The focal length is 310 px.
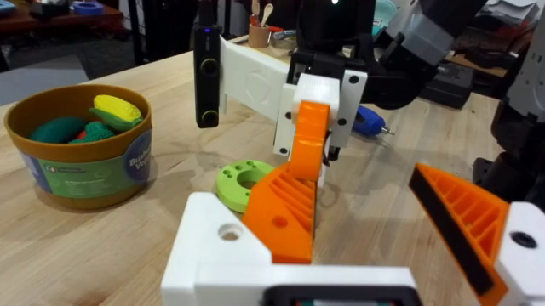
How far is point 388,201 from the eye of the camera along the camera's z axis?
42.5cm

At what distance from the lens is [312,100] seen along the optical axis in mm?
211

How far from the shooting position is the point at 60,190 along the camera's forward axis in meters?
0.313

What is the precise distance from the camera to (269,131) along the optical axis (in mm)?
530

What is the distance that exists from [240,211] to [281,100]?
0.159 metres

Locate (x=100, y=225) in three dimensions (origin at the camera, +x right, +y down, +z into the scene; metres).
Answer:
(-0.181, 0.074, 0.331)

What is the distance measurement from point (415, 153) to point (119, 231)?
46.3cm

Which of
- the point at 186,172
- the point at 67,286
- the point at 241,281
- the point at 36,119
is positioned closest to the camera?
the point at 241,281

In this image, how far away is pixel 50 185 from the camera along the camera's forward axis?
31.0 cm

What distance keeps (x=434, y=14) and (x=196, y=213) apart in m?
0.294

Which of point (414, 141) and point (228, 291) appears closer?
point (228, 291)

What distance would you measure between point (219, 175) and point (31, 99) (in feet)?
0.711

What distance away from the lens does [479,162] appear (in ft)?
1.665

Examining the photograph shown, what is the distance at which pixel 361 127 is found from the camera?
0.547 metres

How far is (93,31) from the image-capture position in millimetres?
2953

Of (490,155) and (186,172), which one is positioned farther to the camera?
(490,155)

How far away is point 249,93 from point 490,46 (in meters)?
1.794

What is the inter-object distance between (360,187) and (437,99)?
417mm

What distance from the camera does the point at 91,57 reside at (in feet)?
8.174

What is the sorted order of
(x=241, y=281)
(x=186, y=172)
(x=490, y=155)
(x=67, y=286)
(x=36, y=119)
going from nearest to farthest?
(x=241, y=281), (x=67, y=286), (x=36, y=119), (x=186, y=172), (x=490, y=155)

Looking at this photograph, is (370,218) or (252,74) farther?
(370,218)

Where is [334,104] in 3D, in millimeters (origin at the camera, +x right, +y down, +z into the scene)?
(43, -35, 210)

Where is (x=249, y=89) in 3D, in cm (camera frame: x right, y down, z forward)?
(-2.0, -6.6, 30.8)
